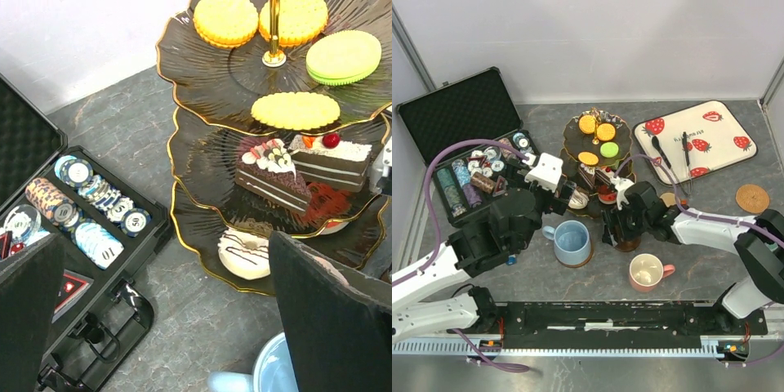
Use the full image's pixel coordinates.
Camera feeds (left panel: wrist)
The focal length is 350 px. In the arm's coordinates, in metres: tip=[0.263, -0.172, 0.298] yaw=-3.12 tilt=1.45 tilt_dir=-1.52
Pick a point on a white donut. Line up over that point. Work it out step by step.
White donut: pixel (245, 252)
Where the gripper would land: (238, 349)
Error right in the image ≈ 0.023 m
Error up in the image ≈ 0.090 m
Image right, in the arm's axes = (cos(yaw), sin(yaw)) = (cos(-3.12), sin(-3.12)) = (-1.000, -0.022)
Image up, in the arm's axes = (-sin(yaw), cos(yaw)) = (0.022, -1.000)
Move = error right × image right + error up × image up = 0.023 × (-1.000, -0.022) + 0.090 × (0.022, -1.000) = (-0.021, -0.091) m
Goal = tip + move = (0.263, -0.172) + (-0.021, -0.091) = (0.242, -0.263) m
Distance to move = √((-0.021)² + (-0.091)²) = 0.093 m
Lined up already (within 0.02 m)? 0.093 ≥ 0.02, so no
